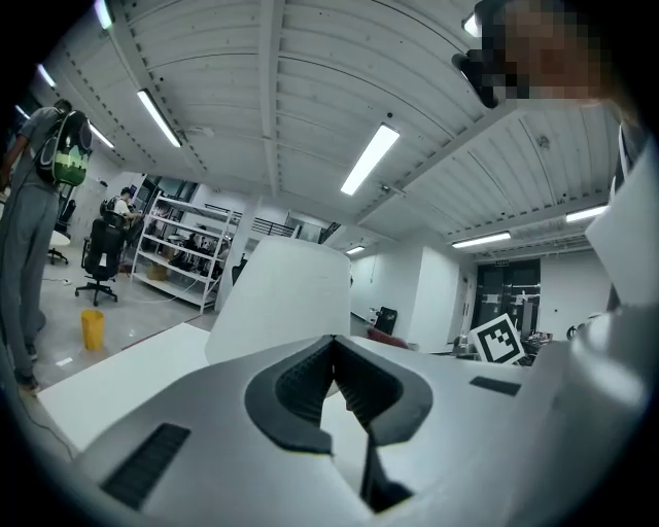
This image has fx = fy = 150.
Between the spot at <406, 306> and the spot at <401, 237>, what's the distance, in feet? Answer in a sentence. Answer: The actual distance between the spot at <406, 306> and the spot at <401, 237> is close to 6 ft.
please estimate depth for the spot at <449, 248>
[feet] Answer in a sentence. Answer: Measured from the camera, the spot at <449, 248> is 11 ft away.
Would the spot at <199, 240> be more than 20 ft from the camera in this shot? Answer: No.
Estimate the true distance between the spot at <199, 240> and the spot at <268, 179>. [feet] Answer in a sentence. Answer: The spot at <268, 179> lies at a distance from the spot at <199, 240> of about 9 ft.
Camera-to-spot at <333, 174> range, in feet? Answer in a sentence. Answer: From the look of it, the spot at <333, 174> is 8 ft from the camera.
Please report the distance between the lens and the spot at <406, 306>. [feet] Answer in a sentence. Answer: The spot at <406, 306> appears at a camera distance of 10 ft.
